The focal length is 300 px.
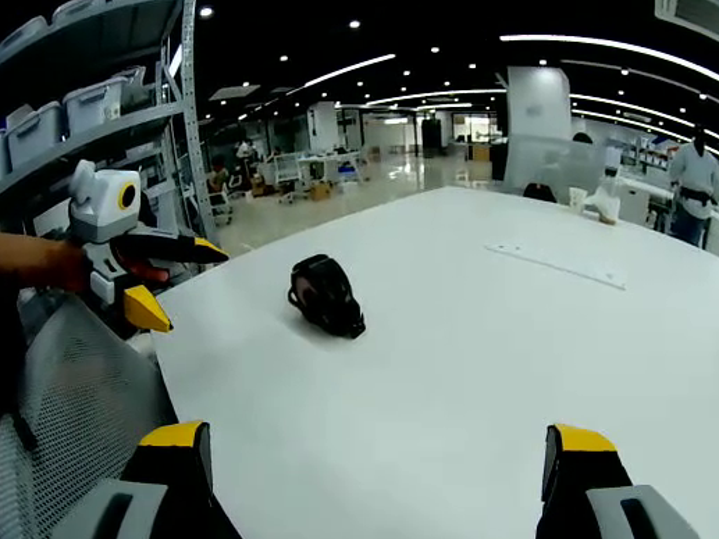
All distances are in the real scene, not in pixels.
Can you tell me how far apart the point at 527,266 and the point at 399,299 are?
25.0 centimetres

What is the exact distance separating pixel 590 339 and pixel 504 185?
1.07 meters

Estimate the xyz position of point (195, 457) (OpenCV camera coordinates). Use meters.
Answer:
(-0.054, 0.059, 0.069)

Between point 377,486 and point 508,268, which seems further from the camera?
point 508,268

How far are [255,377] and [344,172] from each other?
4936 millimetres

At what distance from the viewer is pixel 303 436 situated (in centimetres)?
22.1

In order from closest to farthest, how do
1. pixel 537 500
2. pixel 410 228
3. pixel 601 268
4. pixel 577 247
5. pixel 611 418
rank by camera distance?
1. pixel 537 500
2. pixel 611 418
3. pixel 601 268
4. pixel 577 247
5. pixel 410 228

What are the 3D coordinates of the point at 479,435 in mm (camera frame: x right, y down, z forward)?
(97, 136, 199)

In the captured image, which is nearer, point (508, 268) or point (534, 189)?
point (508, 268)

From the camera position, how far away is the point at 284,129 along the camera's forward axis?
17.331ft

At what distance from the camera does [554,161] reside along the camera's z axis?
97.2 cm

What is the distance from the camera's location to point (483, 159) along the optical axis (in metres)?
5.26

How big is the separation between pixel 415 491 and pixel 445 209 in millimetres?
789

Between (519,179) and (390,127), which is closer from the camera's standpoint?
(519,179)

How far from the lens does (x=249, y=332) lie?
37.2cm

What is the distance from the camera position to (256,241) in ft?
10.15

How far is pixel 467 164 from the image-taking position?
205.37 inches

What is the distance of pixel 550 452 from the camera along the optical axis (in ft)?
0.26

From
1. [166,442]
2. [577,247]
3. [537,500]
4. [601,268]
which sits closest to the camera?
[166,442]

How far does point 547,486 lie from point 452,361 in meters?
0.22

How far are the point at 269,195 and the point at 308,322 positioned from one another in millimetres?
5210

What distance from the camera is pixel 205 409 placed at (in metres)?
0.25

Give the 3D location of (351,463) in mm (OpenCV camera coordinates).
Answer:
(-9, 150, 194)
